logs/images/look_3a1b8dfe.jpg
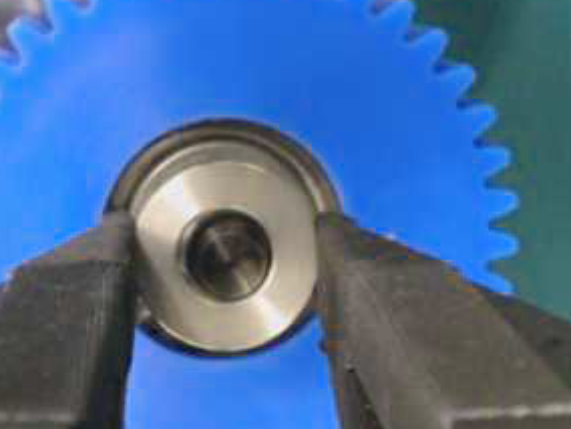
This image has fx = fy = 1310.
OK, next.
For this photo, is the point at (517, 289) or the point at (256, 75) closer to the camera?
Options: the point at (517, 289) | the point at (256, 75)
the point at (256, 75)
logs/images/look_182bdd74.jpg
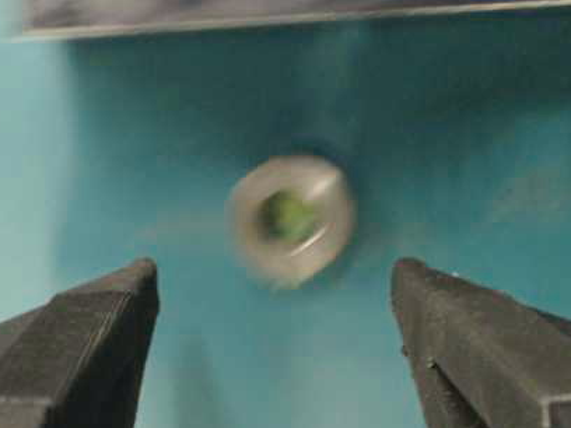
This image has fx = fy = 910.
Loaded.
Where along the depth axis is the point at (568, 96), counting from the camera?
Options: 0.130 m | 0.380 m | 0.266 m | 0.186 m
0.186 m
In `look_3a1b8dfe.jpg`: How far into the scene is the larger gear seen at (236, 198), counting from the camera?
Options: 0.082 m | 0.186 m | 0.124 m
0.186 m
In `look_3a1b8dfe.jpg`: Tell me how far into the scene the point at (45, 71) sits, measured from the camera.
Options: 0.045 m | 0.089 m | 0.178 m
0.178 m
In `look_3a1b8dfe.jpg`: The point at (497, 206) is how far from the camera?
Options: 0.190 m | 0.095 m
0.190 m
